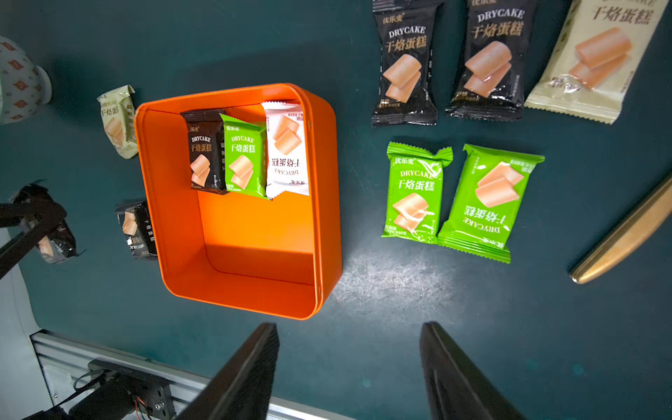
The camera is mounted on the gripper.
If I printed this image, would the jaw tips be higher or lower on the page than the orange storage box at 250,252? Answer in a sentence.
In the image, the jaw tips appear lower than the orange storage box at 250,252.
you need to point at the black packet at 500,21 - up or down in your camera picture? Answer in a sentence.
In this camera frame, the fingers aim at the black packet at 500,21 once they move up.
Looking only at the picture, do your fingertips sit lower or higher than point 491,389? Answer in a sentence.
In the picture, the fingertips appear higher than point 491,389.
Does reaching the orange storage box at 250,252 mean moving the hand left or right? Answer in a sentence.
Measured against the claw, the orange storage box lies left.
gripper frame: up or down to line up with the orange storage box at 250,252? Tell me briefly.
Move the gripper down.
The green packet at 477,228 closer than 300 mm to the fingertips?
Yep
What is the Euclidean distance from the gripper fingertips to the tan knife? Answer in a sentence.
Measured at the fingertips, my distance to the tan knife is 214 mm.
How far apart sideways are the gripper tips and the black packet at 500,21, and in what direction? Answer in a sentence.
The lateral move that lines the hand up with the black packet at 500,21 is 102 mm right.
